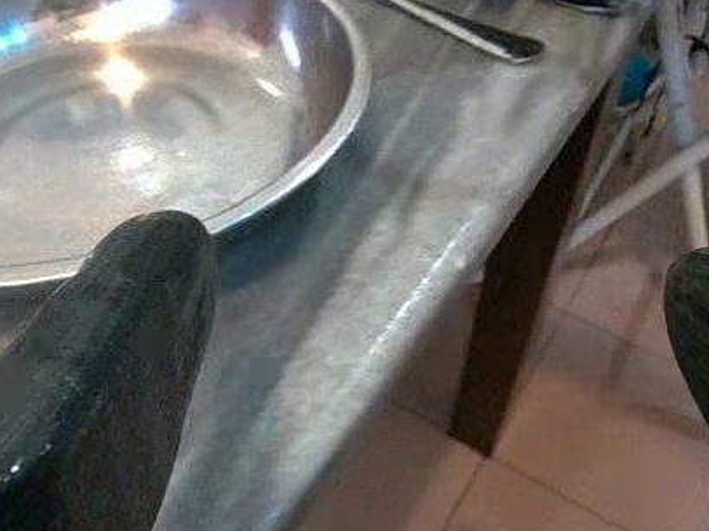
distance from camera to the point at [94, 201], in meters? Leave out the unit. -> 0.212
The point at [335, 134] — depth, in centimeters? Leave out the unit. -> 18.7
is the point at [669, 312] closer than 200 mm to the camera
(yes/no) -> yes
